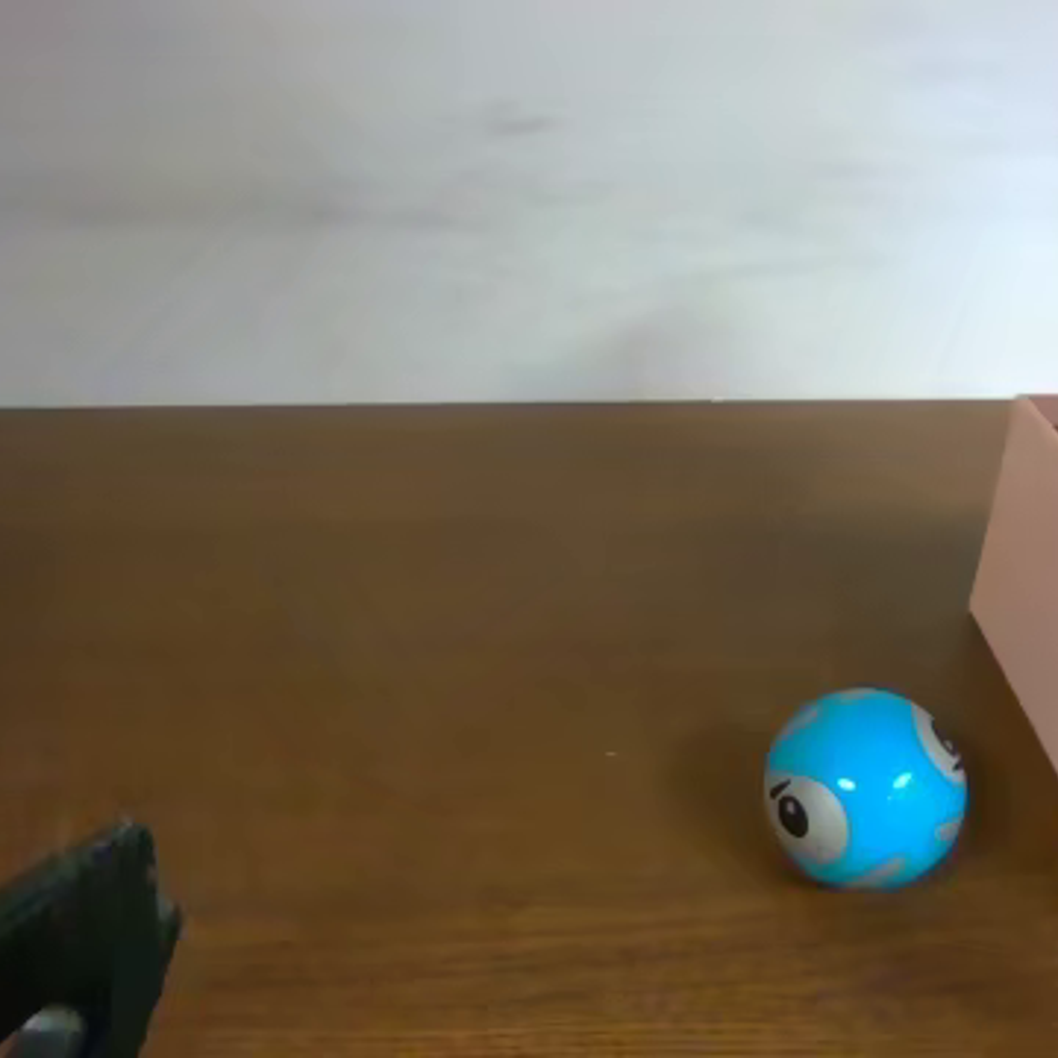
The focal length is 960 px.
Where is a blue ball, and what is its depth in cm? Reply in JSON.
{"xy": [868, 783], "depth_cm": 26.5}
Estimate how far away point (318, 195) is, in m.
0.554
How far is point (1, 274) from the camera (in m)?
0.568
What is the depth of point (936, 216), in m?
0.576
